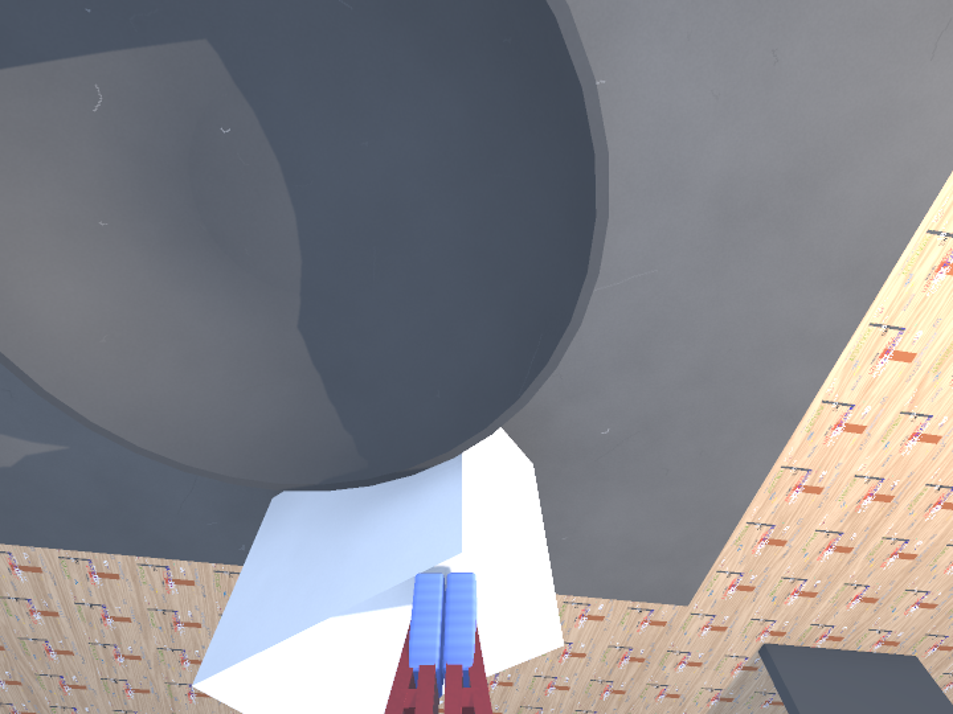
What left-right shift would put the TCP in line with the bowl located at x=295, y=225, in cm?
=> left by 4.8
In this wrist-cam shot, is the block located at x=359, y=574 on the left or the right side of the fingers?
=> left
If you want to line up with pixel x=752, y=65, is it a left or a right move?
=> right
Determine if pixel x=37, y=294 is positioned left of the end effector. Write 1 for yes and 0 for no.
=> 1
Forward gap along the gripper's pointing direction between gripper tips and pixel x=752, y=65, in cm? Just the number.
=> 8.7
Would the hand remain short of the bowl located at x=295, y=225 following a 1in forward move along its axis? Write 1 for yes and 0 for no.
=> 1
